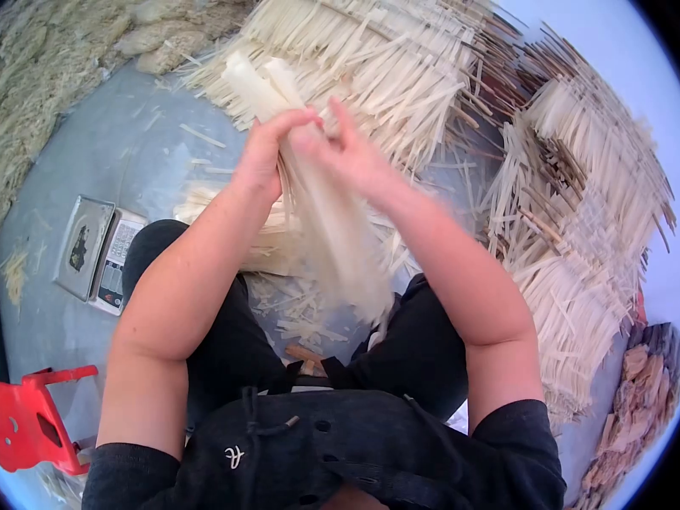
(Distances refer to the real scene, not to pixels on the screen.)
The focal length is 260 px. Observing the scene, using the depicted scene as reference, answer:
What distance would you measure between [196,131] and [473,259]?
0.979m

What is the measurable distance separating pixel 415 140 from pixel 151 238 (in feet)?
2.755

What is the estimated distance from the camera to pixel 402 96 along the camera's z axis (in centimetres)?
75.1

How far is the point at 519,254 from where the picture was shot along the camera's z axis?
75.9 cm

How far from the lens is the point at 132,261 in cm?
24.1

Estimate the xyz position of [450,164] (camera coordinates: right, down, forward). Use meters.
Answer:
(0.453, -0.360, 0.939)

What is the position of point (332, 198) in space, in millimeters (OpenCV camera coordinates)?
(-8, -60, 277)

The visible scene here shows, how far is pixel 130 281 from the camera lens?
0.234 m

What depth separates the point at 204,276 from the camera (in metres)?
0.214

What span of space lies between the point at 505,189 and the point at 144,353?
1.046 metres

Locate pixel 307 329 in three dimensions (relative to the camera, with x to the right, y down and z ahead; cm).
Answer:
(-9.0, 21.3, 71.8)

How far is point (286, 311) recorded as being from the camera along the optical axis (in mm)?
708

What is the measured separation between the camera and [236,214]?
23.5 centimetres

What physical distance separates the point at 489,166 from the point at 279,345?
3.682 feet

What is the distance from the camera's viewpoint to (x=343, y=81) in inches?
30.44

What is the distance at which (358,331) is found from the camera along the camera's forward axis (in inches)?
28.78
